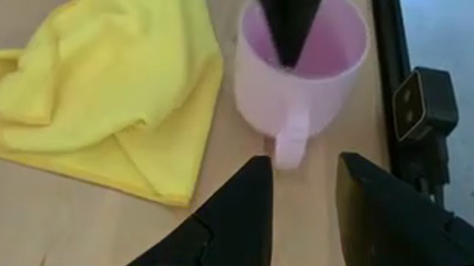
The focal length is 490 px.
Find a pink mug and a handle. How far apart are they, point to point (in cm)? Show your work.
Pink mug: pixel (290, 100), depth ≈ 32.2 cm
Handle: pixel (293, 135), depth ≈ 34.3 cm
Difference in the image plane ≈ 2.5 cm
Depth difference = 34.3 - 32.2 = 2.1 cm
Straight-line distance = sqrt(difference in the image plane^2 + depth difference^2) = sqrt(2.5^2 + 2.1^2) = 3.3 cm
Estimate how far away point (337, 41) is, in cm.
35.9
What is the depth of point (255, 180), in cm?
9.0
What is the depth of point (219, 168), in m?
0.360
